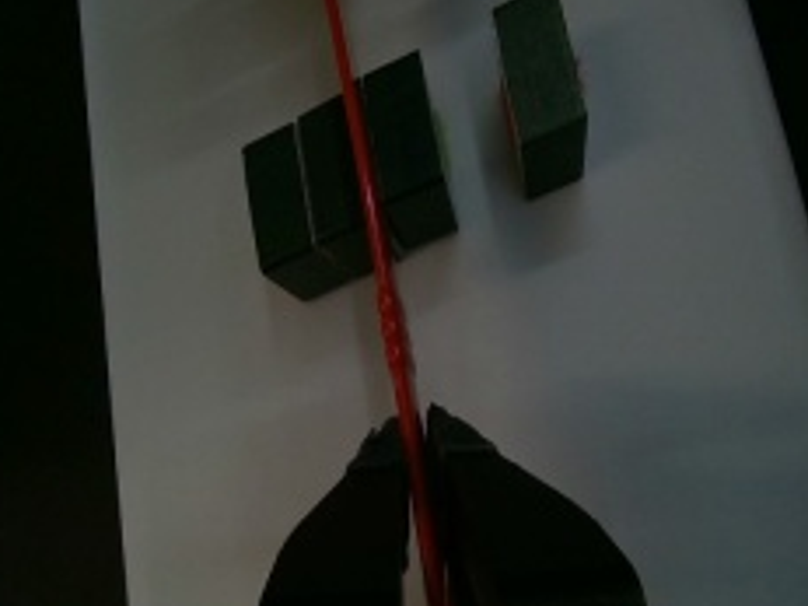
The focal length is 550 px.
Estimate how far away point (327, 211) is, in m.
0.183
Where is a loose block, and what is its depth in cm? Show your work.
Position in the image: (540, 89)
Edges: (504, 97), (579, 81)
Apparent size = √((579 − 504)² + (97 − 81)²) = 77 px
Physical size ≈ 2.2 cm
Distance from the camera = focal length × physical size ÷ apparent size = 550 × 2.2 ÷ 77 = 15.7 cm
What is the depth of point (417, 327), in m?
0.208
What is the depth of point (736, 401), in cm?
17.5
